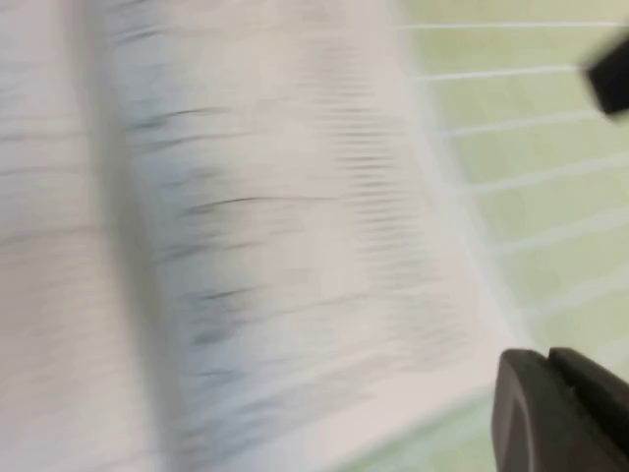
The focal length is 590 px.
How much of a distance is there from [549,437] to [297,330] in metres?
0.164

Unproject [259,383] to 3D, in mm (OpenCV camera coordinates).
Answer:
(-19, 52, 221)

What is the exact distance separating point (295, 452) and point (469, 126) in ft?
0.825

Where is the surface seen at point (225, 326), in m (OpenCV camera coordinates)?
(-0.032, 0.031, 0.223)

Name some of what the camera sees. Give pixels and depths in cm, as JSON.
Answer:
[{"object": "blurred book", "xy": [276, 226], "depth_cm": 25.6}]

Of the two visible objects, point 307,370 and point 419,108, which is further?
point 419,108

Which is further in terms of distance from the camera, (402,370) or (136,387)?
(402,370)

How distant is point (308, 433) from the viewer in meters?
0.223

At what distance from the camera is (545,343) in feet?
1.080

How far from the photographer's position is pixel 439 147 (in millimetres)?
365

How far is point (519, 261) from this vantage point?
1.147ft

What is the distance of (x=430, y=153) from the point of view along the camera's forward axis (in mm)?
358

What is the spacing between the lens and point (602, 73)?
0.639 ft

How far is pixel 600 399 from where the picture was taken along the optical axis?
9.0 cm

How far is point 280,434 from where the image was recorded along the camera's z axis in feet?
0.709

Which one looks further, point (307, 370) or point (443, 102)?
point (443, 102)

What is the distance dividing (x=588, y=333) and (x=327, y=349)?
7.24 inches

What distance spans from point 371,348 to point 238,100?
131 millimetres
